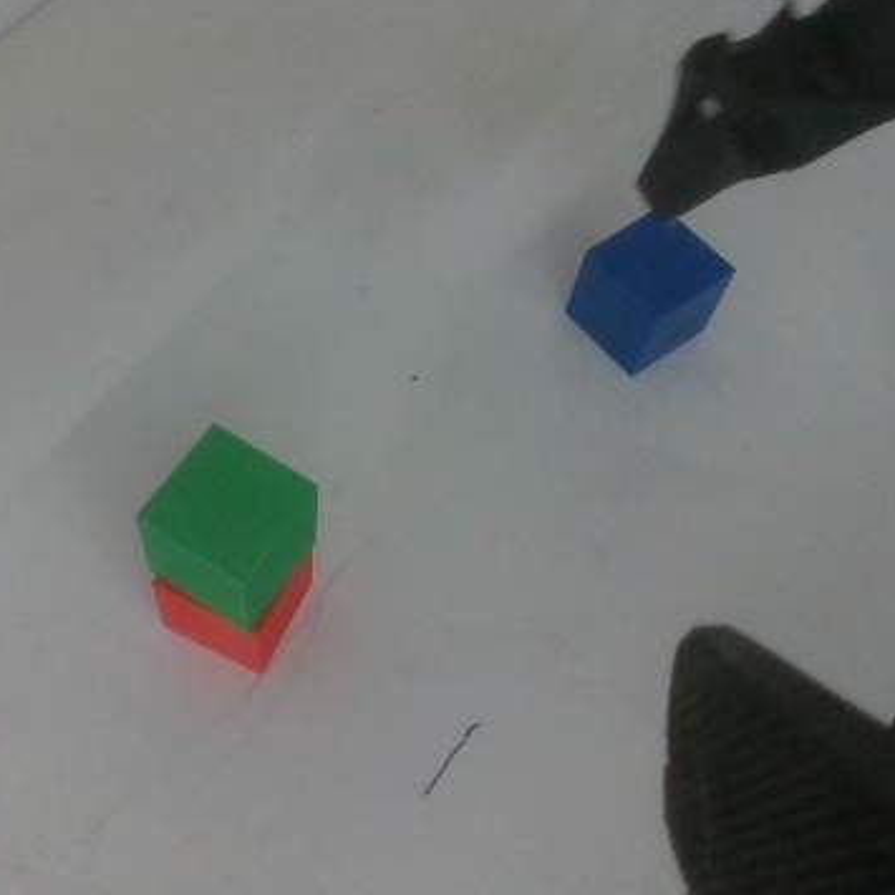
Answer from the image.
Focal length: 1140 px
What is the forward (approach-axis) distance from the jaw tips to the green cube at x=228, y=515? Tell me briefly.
Around 27.8cm forward.
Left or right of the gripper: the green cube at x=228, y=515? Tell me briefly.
Hmm, left.
